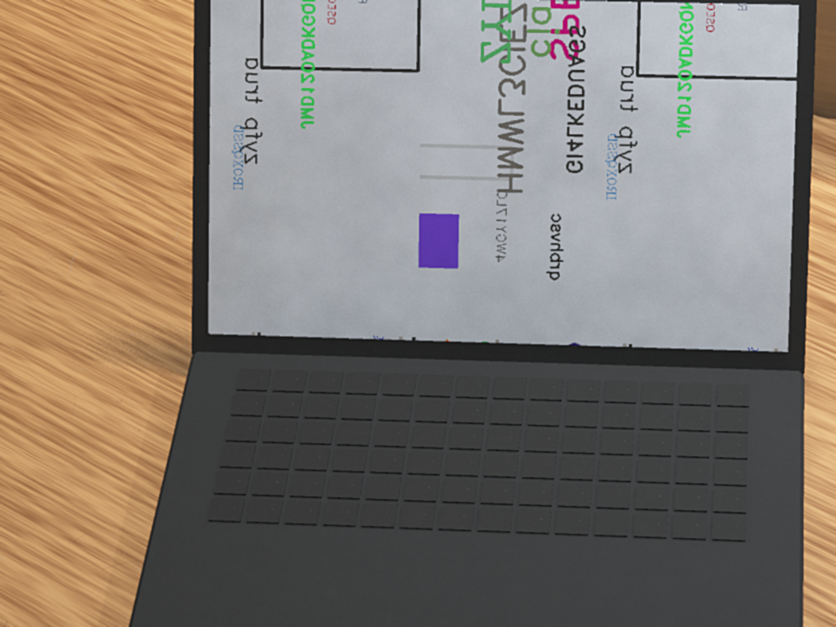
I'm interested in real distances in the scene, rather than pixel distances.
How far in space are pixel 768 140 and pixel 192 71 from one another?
40.6cm

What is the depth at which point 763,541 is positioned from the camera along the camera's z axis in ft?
4.75

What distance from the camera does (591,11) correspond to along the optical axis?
1527 millimetres

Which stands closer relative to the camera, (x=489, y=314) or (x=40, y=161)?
(x=489, y=314)

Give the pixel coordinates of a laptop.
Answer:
(493,317)

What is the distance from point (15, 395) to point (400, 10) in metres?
0.28

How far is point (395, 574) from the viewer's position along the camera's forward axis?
4.737 ft

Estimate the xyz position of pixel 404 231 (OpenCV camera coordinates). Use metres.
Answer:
(-0.007, -0.043, 1.551)

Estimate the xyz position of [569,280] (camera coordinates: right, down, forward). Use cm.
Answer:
(7.8, -1.7, 154.5)

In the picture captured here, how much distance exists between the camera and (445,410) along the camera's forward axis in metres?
1.53

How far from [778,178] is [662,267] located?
7.4cm

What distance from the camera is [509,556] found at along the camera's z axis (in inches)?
57.05

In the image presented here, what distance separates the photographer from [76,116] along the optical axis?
5.744 feet

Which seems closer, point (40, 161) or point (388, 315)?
point (388, 315)

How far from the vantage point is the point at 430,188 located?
1.55 meters

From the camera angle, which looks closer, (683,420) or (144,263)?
(683,420)

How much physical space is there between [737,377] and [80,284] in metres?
0.36

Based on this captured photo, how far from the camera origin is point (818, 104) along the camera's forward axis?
1.71 m
